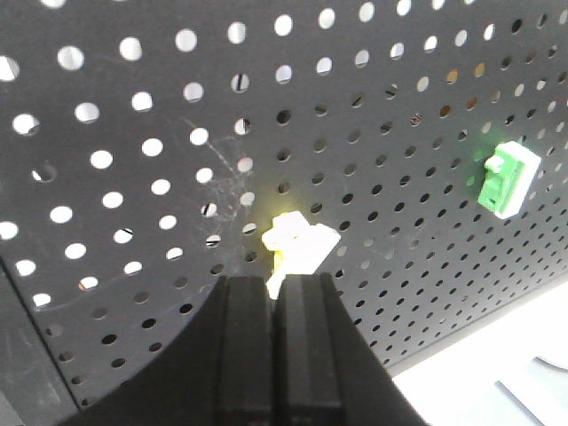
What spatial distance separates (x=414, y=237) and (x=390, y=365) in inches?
4.77

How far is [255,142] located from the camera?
168 mm

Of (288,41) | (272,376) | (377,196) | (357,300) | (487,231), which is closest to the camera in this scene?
(272,376)

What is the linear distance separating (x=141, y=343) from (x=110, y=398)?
0.137m

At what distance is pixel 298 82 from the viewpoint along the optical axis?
0.162 meters

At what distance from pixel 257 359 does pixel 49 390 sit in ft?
0.496

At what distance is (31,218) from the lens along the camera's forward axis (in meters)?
0.143

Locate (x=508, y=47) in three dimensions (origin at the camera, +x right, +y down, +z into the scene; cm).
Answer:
(10.8, -6.7, 20.2)

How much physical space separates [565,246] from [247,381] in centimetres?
38.0

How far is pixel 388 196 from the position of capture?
218 millimetres

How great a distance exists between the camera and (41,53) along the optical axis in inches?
4.80

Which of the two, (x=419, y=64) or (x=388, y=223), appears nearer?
(x=419, y=64)

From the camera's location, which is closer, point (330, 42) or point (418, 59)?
point (330, 42)

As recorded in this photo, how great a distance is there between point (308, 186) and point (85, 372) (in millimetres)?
124

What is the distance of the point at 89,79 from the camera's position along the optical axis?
13.1cm

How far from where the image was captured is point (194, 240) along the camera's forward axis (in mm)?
179

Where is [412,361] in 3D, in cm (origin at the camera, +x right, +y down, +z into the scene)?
(10.3, 12.5, 32.7)

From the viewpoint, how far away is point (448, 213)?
25.1 centimetres

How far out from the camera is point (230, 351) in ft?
0.255

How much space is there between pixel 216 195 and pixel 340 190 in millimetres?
60

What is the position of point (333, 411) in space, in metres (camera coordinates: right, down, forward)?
(0.009, 0.033, 0.066)

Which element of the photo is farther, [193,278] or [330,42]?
[193,278]

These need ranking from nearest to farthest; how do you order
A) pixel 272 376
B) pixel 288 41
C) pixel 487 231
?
pixel 272 376
pixel 288 41
pixel 487 231
